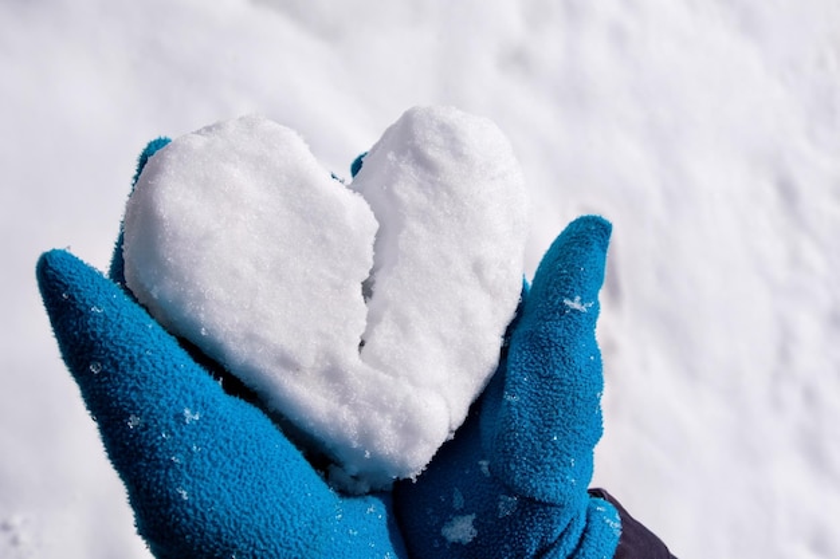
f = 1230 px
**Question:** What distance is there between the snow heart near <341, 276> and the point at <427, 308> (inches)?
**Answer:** 1.3 in.

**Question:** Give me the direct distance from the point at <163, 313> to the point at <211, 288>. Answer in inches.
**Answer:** 0.8 in.

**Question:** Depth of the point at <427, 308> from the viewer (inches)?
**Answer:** 16.9 in.

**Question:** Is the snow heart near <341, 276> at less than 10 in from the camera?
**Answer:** No.

